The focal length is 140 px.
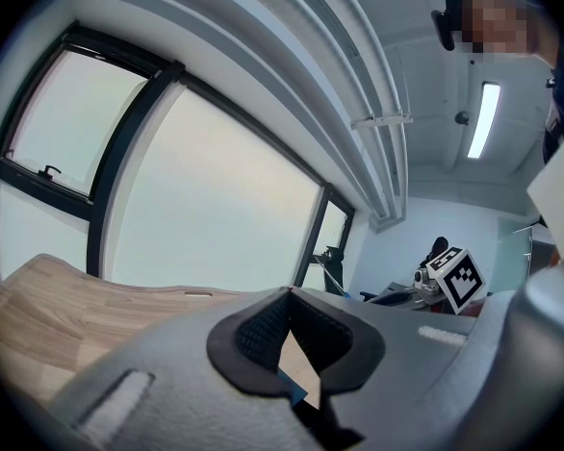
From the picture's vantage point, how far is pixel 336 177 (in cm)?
137.1

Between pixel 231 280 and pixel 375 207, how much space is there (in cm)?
254.1

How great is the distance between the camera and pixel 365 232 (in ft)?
6.738

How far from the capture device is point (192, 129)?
0.683 m

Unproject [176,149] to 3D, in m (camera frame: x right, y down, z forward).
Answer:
(-0.603, -0.425, 0.662)

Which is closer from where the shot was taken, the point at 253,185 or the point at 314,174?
the point at 253,185

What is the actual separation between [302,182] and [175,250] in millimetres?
1220

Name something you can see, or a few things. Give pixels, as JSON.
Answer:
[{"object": "ceiling light strip", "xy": [482, 120]}]

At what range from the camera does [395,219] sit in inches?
99.34

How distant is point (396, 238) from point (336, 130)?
8.368 ft

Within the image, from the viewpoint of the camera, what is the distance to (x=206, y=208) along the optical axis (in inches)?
33.90

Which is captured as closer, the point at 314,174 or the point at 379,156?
the point at 379,156

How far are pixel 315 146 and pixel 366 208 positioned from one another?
1.431m

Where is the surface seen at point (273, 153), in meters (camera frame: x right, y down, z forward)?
(-0.070, -0.594, 1.111)

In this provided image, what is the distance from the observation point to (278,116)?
2.554 ft

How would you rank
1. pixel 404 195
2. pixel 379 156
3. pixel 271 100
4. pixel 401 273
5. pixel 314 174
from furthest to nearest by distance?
pixel 401 273
pixel 404 195
pixel 314 174
pixel 379 156
pixel 271 100

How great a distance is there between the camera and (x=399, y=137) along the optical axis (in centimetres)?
76.7

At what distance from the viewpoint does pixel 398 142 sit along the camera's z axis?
80.8cm
